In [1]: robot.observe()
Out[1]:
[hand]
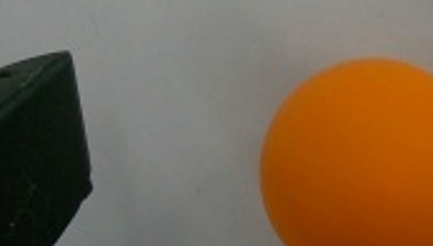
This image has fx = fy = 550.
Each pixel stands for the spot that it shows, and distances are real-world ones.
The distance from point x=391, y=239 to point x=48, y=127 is 2 inches.
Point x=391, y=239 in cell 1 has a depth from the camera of 3 inches.
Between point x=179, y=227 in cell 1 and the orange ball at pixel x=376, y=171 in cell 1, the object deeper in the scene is point x=179, y=227 in cell 1.
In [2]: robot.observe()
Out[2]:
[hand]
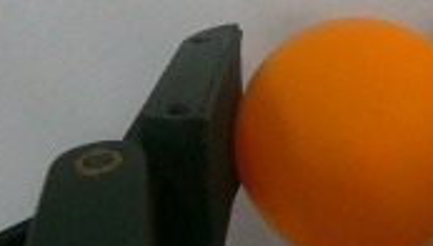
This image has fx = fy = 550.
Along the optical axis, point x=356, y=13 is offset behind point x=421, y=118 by 1 inch.
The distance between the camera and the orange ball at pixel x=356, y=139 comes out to 3 inches.
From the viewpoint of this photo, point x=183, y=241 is 3 inches away.
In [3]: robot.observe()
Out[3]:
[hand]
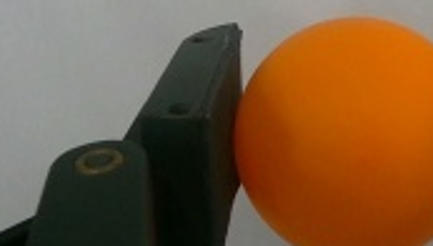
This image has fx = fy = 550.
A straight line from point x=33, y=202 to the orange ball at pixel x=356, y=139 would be 5 inches long.
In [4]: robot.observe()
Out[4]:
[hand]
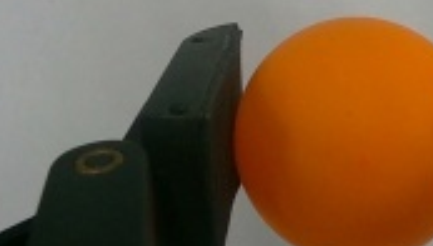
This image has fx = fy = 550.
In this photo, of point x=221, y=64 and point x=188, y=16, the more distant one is point x=188, y=16.
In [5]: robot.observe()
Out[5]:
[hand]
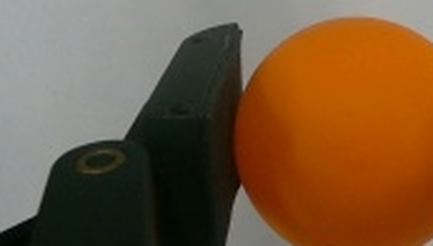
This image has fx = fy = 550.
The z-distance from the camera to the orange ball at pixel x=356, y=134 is 3 inches.
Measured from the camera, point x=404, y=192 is 3 inches away.
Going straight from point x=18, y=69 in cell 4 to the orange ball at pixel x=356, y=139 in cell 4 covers 7 inches.
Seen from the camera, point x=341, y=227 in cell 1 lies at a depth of 3 inches.
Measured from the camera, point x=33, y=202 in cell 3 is 7 inches away.
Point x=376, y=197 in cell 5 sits 3 inches from the camera.
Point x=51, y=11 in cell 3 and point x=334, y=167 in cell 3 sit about 5 inches from each other.
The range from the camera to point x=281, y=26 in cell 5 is 9 inches.
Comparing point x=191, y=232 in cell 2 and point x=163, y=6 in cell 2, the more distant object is point x=163, y=6 in cell 2.
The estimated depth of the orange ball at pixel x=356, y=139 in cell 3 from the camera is 3 inches.
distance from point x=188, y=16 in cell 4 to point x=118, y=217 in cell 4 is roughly 6 inches
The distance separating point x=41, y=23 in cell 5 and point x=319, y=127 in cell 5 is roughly 8 inches.
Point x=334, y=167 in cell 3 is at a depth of 3 inches.
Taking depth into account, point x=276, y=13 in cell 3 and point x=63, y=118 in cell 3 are 3 inches apart.
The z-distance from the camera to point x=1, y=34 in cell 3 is 7 inches.
